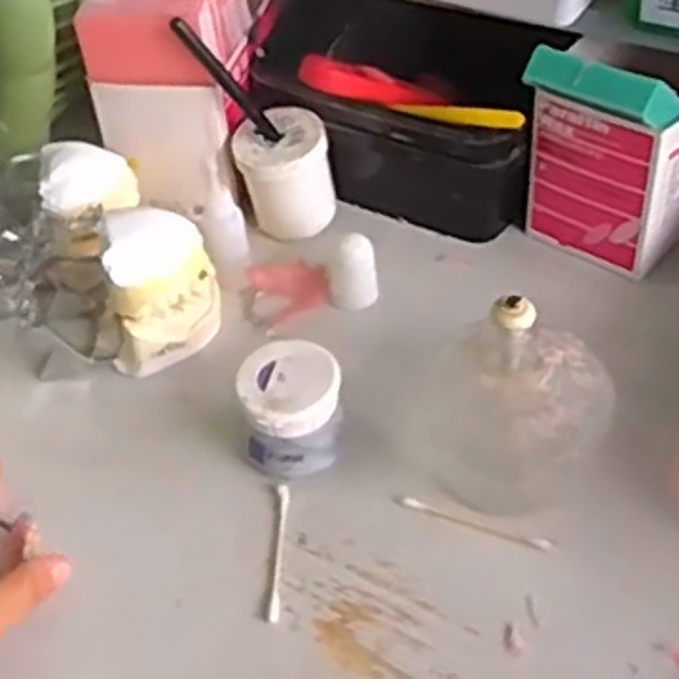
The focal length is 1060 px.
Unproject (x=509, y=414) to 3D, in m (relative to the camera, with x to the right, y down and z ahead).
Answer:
(0.074, 0.032, 0.463)

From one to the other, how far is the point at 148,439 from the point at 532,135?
271mm

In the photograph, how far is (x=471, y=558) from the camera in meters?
0.485

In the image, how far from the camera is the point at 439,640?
1.507ft

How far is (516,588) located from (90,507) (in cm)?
21.0

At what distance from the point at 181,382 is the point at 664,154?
0.285 meters

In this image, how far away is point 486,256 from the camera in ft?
2.098

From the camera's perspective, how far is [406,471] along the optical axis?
51.9cm

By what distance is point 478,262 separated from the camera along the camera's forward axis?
0.636 metres

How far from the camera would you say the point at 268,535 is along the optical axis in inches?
19.77

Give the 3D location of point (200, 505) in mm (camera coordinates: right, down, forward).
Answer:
(-68, 80, 519)

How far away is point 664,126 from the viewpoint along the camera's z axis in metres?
0.543

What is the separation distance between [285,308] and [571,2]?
0.233 meters

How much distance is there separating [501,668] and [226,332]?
0.248 metres

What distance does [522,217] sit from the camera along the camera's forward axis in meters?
0.645

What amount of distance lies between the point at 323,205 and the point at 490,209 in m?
0.102

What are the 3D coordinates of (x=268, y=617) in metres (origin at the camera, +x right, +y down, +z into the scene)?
(-0.032, 0.122, 0.472)

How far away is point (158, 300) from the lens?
567 mm
